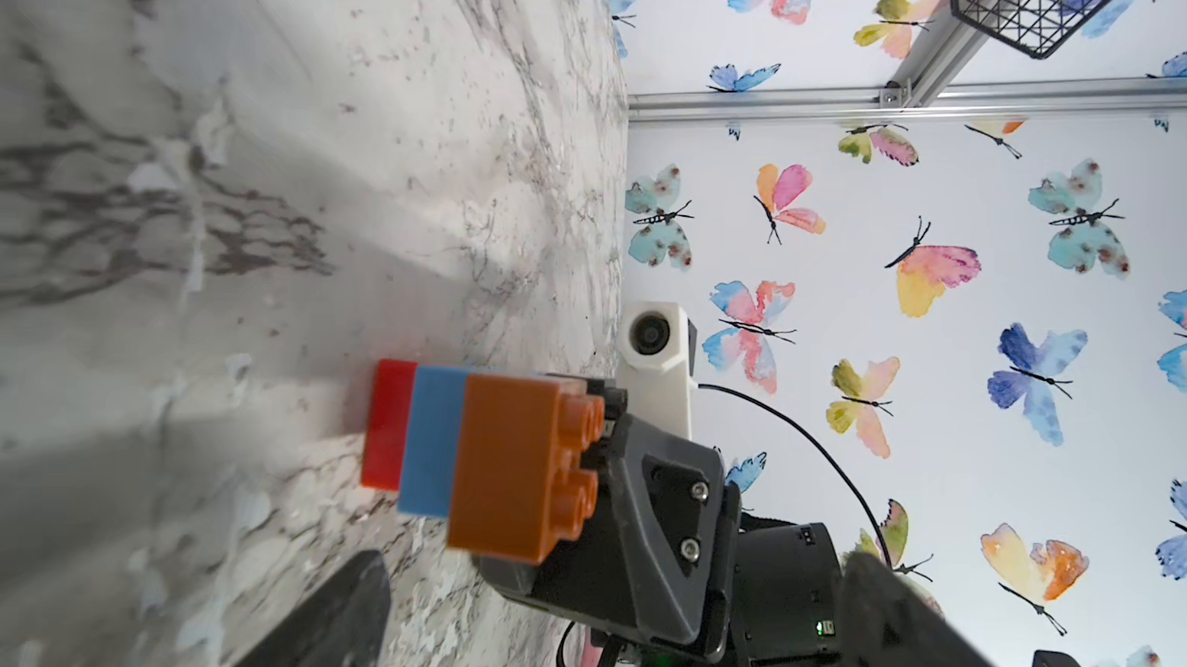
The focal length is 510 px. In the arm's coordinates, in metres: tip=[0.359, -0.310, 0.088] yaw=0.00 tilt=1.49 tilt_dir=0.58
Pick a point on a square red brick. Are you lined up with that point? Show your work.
Square red brick: pixel (388, 426)
Spot straight below the gripper: (245, 556)
Error right in the picture ≈ 0.036 m
Error up in the picture ≈ 0.019 m
Picture right, in the arm's axes = (cos(yaw), sin(yaw)) = (cos(0.00), sin(0.00)) = (1.000, 0.000)
Picture up, in the arm's axes = (-sin(yaw), cos(yaw)) = (0.000, 1.000)
Move = error right × picture right + error up × picture up = 0.036 × (1.000, 0.000) + 0.019 × (0.000, 1.000) = (0.036, 0.019) m
Goal = tip + move = (0.359, -0.310) + (0.036, 0.019) = (0.395, -0.291) m
Distance to move = √(0.036² + 0.019²) = 0.041 m
Lined up (within 0.02 m)? 0.041 ≥ 0.02, so no
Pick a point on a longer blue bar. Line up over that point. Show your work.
Longer blue bar: pixel (433, 441)
Spot straight below the gripper: (245, 556)
Error right in the picture ≈ 0.012 m
Error up in the picture ≈ 0.020 m
Picture right, in the arm's axes = (cos(yaw), sin(yaw)) = (cos(0.00), sin(0.00)) = (1.000, 0.000)
Picture up, in the arm's axes = (-sin(yaw), cos(yaw)) = (0.000, 1.000)
Move = error right × picture right + error up × picture up = 0.012 × (1.000, 0.000) + 0.020 × (0.000, 1.000) = (0.012, 0.020) m
Goal = tip + move = (0.359, -0.310) + (0.012, 0.020) = (0.371, -0.290) m
Distance to move = √(0.012² + 0.020²) = 0.023 m
Already lined up (within 0.02 m)? 0.023 ≥ 0.02, so no
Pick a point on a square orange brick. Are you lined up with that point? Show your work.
Square orange brick: pixel (517, 468)
Spot straight below the gripper: (245, 556)
Error right in the picture ≈ -0.006 m (measured in the arm's xy plane; from this camera angle, the point appears right of the landing spot)
Error up in the picture ≈ 0.019 m
Picture right, in the arm's axes = (cos(yaw), sin(yaw)) = (cos(0.00), sin(0.00)) = (1.000, 0.000)
Picture up, in the arm's axes = (-sin(yaw), cos(yaw)) = (0.000, 1.000)
Move = error right × picture right + error up × picture up = -0.006 × (1.000, 0.000) + 0.019 × (0.000, 1.000) = (-0.006, 0.019) m
Goal = tip + move = (0.359, -0.310) + (-0.006, 0.019) = (0.353, -0.291) m
Distance to move = √((-0.006)² + 0.019²) = 0.01992 m
Lined up (within 0.02 m)? 0.01992 < 0.02, so yes
